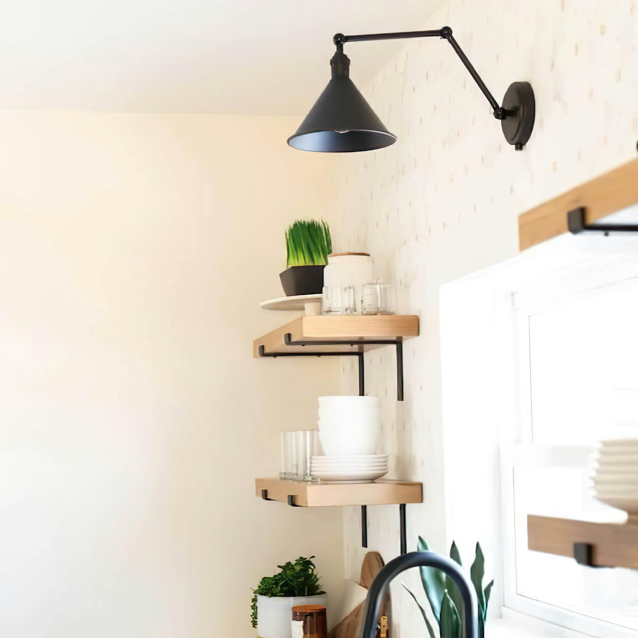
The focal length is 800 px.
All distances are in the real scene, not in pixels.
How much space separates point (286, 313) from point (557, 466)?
4.29 feet

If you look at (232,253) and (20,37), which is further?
(232,253)

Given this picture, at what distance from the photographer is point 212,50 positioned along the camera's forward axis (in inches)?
90.1

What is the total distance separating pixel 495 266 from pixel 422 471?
0.65 metres

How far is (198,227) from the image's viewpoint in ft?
9.12

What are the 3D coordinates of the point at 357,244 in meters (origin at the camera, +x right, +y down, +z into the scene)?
(0.13, -0.25, 2.63)

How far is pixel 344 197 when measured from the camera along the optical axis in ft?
9.06

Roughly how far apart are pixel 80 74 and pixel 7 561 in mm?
1534

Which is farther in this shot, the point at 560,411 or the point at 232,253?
the point at 232,253

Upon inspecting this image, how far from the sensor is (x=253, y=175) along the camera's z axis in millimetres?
2848

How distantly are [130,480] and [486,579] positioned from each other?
1.29m

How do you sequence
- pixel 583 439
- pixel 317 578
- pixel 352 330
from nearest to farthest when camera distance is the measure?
pixel 583 439, pixel 352 330, pixel 317 578

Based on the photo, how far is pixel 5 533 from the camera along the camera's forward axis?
8.28 feet

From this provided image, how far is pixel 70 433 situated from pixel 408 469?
3.74 ft

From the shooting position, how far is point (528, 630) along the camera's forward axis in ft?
5.64

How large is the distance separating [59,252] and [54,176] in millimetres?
263

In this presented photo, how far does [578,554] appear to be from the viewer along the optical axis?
65 cm

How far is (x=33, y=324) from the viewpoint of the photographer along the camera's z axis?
262 cm

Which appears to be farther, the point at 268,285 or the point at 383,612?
the point at 268,285

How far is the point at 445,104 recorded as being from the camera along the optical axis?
196cm

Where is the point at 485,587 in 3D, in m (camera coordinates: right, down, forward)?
(0.37, 0.60, 1.77)

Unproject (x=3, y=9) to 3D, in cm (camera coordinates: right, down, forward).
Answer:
(-79, -78, 200)

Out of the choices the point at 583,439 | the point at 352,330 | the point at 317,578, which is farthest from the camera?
the point at 317,578
